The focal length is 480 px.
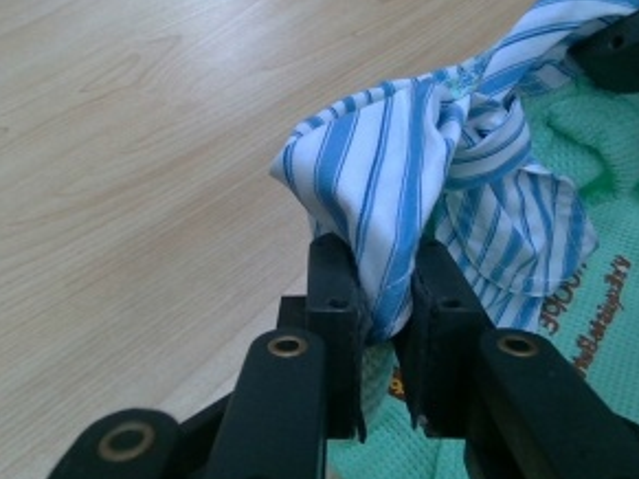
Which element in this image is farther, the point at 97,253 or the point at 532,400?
the point at 97,253

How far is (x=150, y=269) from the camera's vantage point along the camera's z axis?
7.59 inches

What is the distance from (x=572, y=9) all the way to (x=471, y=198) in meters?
0.04

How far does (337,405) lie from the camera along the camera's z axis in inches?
2.98

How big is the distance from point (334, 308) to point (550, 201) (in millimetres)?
60

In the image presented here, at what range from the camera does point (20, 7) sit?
265 mm

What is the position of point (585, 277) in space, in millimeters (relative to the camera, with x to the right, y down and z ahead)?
(108, 16, 192)

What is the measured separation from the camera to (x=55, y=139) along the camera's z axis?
223 mm

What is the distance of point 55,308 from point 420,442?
14.4cm

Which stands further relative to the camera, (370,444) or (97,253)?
(97,253)

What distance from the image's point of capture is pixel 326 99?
0.794 ft

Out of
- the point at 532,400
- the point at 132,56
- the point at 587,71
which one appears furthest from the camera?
the point at 132,56

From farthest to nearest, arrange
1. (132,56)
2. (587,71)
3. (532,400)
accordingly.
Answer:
(132,56) > (587,71) > (532,400)

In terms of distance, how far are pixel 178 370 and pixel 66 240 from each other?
2.96 inches

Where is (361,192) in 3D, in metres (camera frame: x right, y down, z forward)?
(0.007, -0.008, 0.085)

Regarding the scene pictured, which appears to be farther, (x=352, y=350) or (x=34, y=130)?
(x=34, y=130)

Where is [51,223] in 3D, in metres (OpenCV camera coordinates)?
(-0.113, -0.007, 0.201)

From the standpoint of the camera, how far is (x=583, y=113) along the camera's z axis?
0.13m

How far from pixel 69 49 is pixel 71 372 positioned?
174mm

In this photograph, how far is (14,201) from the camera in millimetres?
206

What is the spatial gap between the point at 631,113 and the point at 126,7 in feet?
0.85

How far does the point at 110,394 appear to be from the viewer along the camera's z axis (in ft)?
0.55

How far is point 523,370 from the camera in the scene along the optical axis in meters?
0.06
